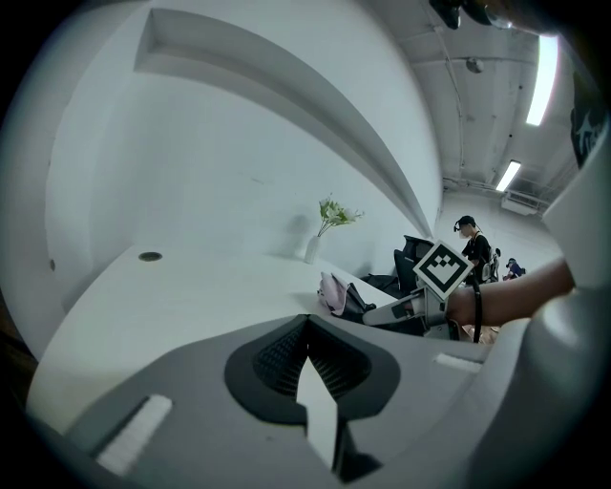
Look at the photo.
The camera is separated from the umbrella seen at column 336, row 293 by 27.0 cm.
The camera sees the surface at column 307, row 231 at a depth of 70.3 cm.
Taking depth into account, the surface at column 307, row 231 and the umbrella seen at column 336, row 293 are 46.4 cm apart.
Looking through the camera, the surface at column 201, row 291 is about 25.1 cm away.
